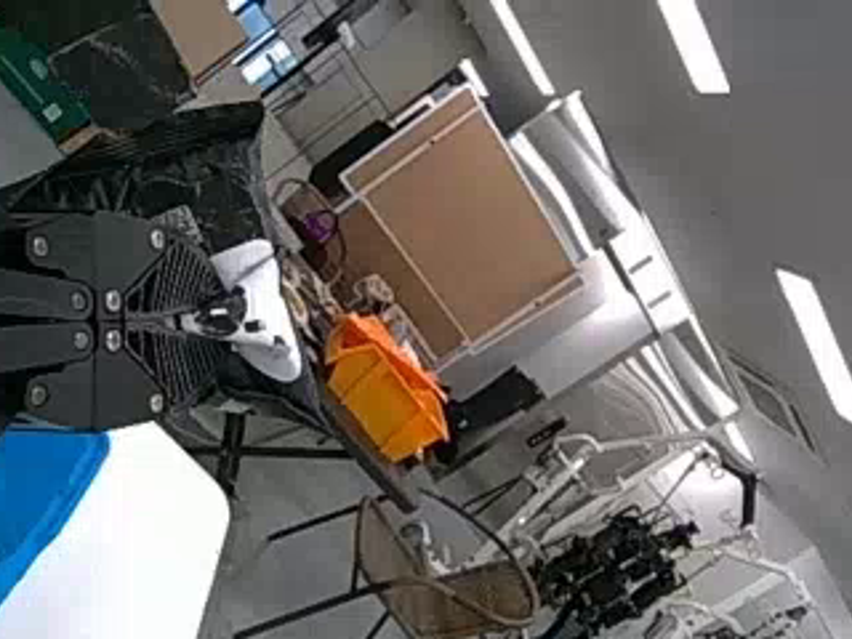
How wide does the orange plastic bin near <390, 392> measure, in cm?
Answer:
18.6 cm
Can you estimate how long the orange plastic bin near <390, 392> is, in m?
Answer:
0.359 m
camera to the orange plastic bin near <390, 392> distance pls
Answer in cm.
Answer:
137.4 cm
